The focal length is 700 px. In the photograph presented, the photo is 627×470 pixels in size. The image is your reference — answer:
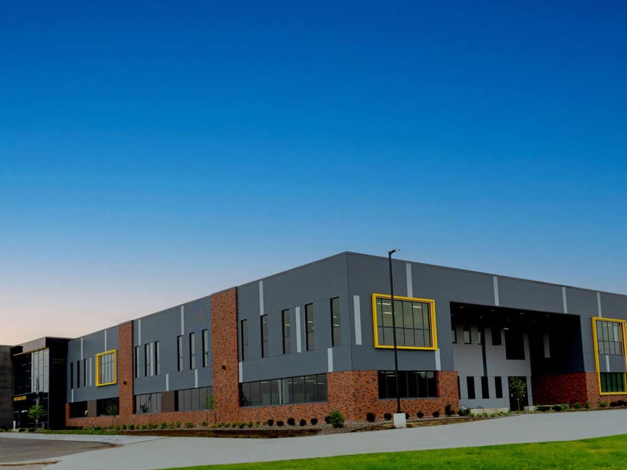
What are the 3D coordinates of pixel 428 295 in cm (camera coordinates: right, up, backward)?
(829, -438, -5038)

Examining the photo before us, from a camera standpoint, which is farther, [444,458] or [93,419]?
[93,419]

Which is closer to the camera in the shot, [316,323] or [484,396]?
[316,323]

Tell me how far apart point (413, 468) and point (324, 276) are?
28.6 m

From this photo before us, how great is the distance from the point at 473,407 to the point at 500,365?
5.99 metres

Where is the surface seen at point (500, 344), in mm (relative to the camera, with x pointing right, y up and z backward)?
(17198, -10066, -64055)

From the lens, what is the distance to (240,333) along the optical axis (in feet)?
181

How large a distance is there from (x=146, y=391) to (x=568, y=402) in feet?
131

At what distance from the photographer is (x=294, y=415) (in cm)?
4815

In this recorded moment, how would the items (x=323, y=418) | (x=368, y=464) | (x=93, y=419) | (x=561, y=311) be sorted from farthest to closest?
1. (x=93, y=419)
2. (x=561, y=311)
3. (x=323, y=418)
4. (x=368, y=464)

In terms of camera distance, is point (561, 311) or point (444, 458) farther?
point (561, 311)

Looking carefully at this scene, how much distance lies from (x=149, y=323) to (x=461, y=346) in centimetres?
3092

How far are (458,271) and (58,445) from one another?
99.4 ft

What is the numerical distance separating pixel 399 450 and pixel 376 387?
2019 cm

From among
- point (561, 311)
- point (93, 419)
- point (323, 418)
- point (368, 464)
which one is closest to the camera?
point (368, 464)

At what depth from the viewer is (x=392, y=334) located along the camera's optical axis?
155 ft

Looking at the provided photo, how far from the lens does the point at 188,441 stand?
38764 mm

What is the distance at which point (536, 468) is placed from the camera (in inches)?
730

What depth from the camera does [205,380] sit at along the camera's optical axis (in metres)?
59.6

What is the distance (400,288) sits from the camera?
48.7 metres

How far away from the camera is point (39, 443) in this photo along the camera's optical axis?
156 ft

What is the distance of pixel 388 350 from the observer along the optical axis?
1839 inches

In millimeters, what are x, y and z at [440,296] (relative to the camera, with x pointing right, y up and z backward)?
(9311, -4514, -51332)
